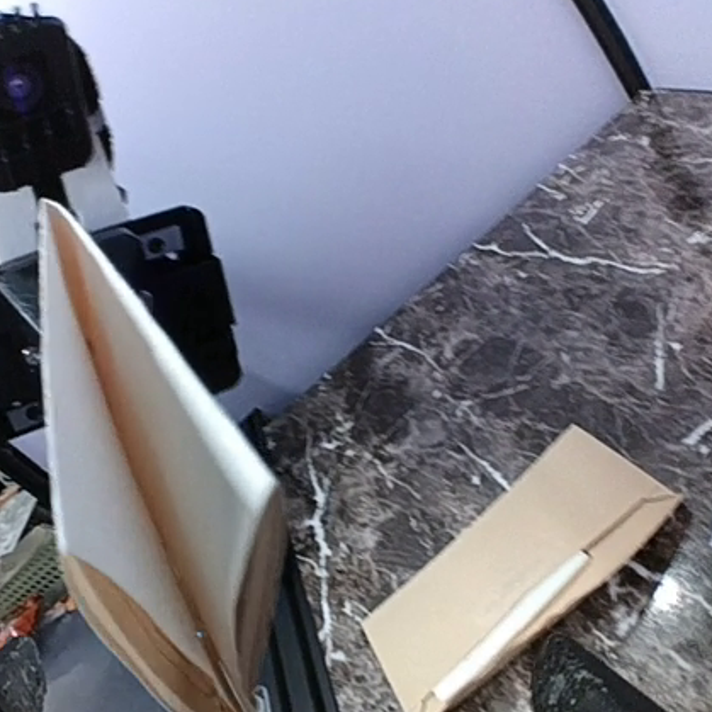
Operator: If the envelope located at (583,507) were moved to the opposite side of the gripper, would it then be to the left of the gripper from the camera's view? Return JSON.
Robot: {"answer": "yes"}
Operator: Would turning the camera to the left make the envelope drift toward the edge of the frame? Return JSON.
Robot: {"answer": "yes"}
